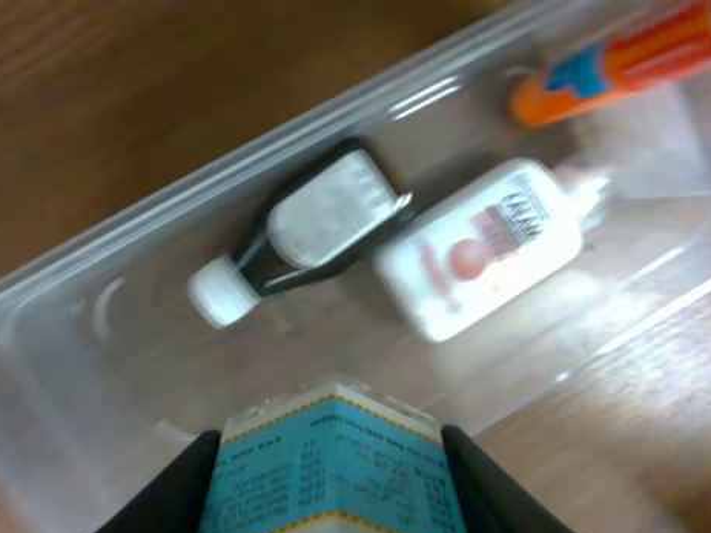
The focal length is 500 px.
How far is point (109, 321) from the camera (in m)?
0.26
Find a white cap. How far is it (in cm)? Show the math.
Location: (223, 297)
Endpoints: (203, 269), (239, 316)
Size in pixels = √((239 - 203)² + (316 - 269)²) = 59 px
Physical size ≈ 2.9 cm
Depth = focal length × physical size / size in pixels = 500 × 2.9 / 59 = 24.6 cm
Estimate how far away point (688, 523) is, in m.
0.34
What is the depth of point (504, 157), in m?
0.28
